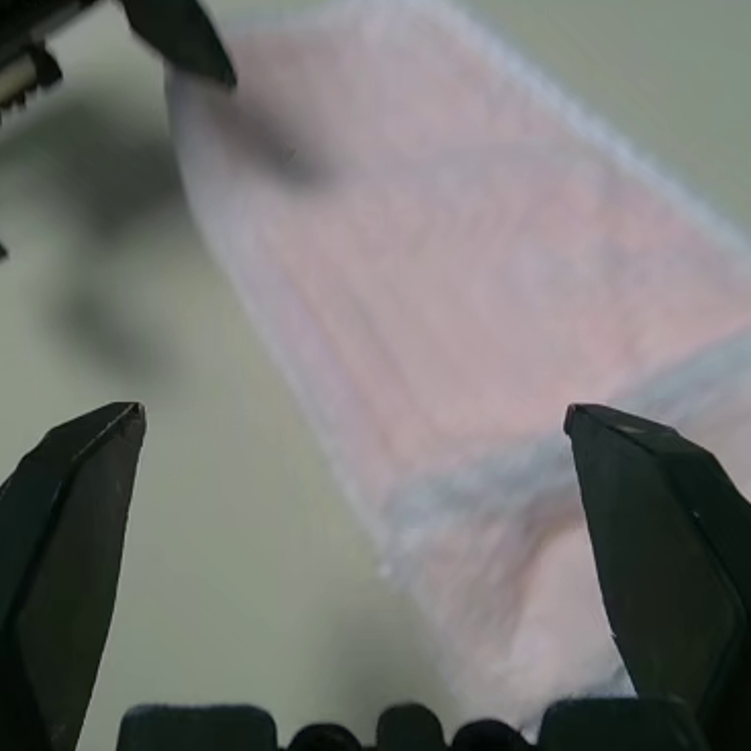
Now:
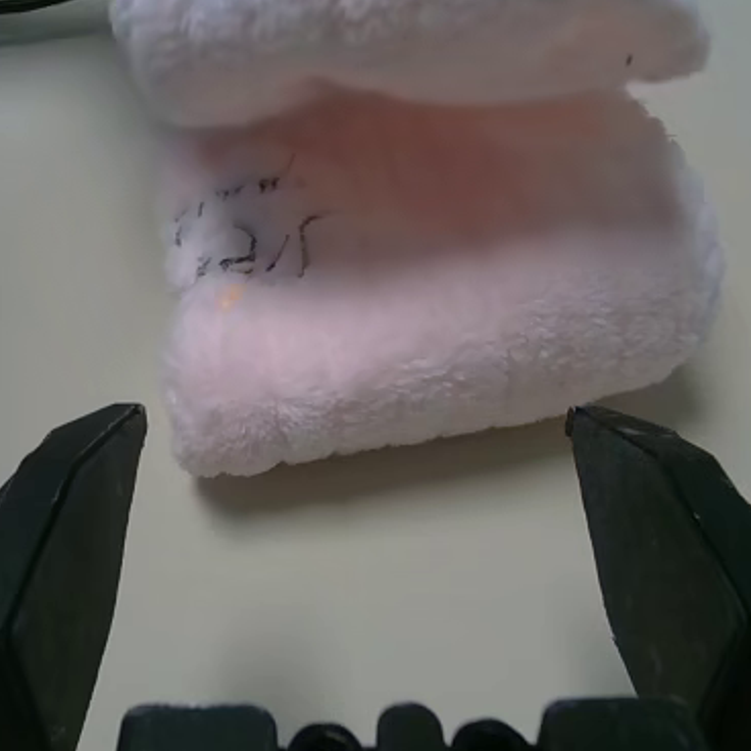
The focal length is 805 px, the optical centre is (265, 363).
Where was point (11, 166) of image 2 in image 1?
[144, 596]
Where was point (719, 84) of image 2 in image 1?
out of view
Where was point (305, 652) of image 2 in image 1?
out of view
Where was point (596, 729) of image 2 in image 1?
on the gripper
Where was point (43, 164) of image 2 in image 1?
[183, 577]
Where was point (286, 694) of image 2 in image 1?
out of view
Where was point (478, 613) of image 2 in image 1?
out of view
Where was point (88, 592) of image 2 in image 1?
on the gripper
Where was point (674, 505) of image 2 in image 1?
on the gripper
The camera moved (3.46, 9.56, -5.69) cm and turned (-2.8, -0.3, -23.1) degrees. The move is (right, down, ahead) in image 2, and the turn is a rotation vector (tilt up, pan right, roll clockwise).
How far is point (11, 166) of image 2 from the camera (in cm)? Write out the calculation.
Match in image 1: (144, 596)
Lens distortion: small
With the camera's turn undone = (144, 596) rotated by (2.8, 0.3, 23.1) degrees = (77, 491)
Shift in y = 491 − 166 = 325 px
Pixels from centre = 491 − 363 = 128 px
Depth = (focal length × move down − pixels from centre × move ahead) ÷ shift = (805 × 9.56 − 128 × (-5.69)) ÷ 325 = (7695.8 − (-728.32)) ÷ 325 = 8424.12 ÷ 325 = 25.9 cm
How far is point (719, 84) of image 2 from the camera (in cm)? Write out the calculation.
Match in image 1: out of view, so can't triangulate
Estimated depth ≈ 27.0 cm
